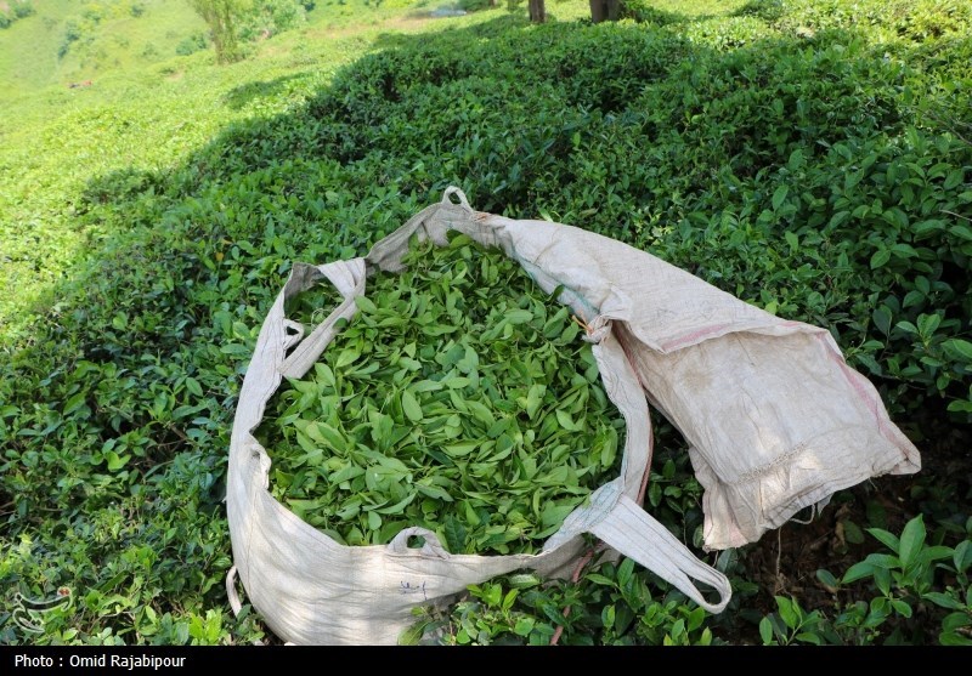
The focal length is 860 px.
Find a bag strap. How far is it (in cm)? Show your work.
Position in the image: (644, 544)
Edges: (581, 507), (729, 597)
Span in pixels = sqrt((729 - 581)^2 + (597 - 507)^2) = 173 px
True span: about 23.5 cm
Distance = focal length * true span / span in pixels = 860 * 23.5 / 173 = 116.8 cm
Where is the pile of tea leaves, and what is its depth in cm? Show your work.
Position in the image: (447, 412)
Edges: (272, 459), (597, 368)
Span in pixels = sqrt((597 - 272)^2 + (459 - 368)^2) = 337 px
True span: about 53.6 cm
Distance = focal length * true span / span in pixels = 860 * 53.6 / 337 = 136.8 cm
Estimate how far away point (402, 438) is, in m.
1.339
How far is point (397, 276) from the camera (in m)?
1.710
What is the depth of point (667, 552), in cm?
115.4
